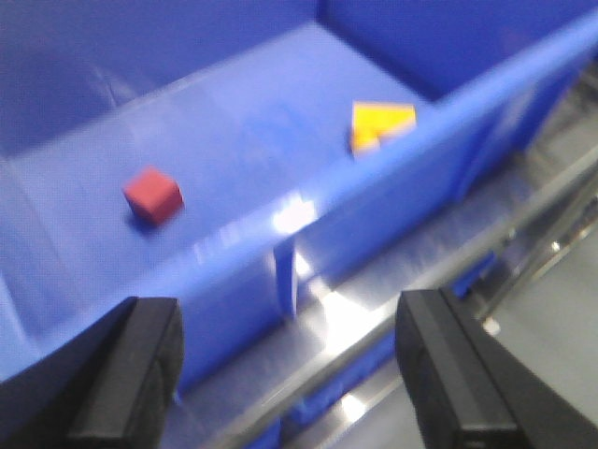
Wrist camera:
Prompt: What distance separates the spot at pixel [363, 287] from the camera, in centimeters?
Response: 38.1 cm

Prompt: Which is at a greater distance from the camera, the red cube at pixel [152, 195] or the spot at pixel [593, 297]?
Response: the spot at pixel [593, 297]

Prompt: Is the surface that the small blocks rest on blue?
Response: Yes, the blocks rest on a blue surface.

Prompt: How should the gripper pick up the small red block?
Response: Grip opposite sides gently from above.

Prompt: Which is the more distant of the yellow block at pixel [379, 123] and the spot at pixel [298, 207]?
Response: the yellow block at pixel [379, 123]

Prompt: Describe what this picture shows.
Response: A dark two-fingered gripper is near a blue tray holding a small red block and a yellow block, with a shiny metal surface beside it.

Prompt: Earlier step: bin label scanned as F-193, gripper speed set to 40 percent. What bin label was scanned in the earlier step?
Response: The scanned bin label was F-193.

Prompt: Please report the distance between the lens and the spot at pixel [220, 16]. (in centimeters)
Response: 52.4 cm

